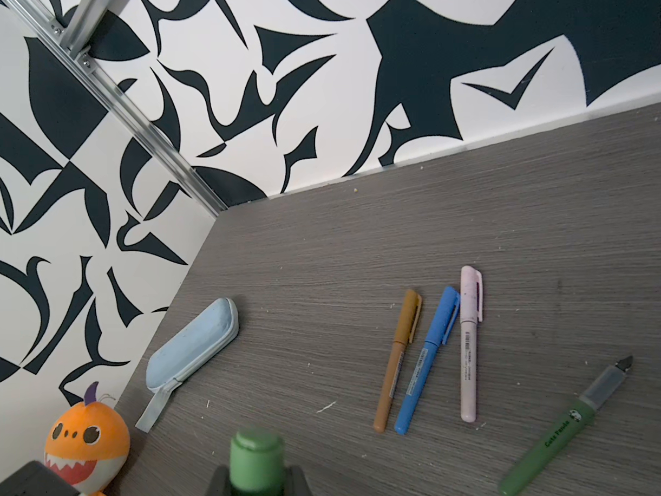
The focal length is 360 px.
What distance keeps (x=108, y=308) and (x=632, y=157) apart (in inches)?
29.94

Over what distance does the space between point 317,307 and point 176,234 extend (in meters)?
0.45

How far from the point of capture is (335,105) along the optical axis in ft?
1.83

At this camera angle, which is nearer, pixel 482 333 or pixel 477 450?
pixel 477 450

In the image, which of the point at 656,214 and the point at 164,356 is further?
the point at 164,356

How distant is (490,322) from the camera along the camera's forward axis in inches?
13.89

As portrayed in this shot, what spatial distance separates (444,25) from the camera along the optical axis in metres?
0.44

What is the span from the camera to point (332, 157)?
0.64m

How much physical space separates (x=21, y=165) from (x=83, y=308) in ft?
0.83

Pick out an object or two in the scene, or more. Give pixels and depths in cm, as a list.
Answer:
- table [547, 239]: 37.6 cm

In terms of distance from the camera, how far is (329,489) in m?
0.33

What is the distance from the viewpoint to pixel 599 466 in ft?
0.85

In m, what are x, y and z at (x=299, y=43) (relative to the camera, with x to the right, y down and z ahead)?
(-0.047, -0.251, 0.503)

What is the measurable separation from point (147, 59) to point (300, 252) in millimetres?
404

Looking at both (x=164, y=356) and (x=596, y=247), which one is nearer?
(x=596, y=247)

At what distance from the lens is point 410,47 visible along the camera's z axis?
46.9cm

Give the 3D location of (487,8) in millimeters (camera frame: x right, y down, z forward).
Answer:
(151, -223, 421)

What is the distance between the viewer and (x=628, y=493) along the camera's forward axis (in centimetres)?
24.6
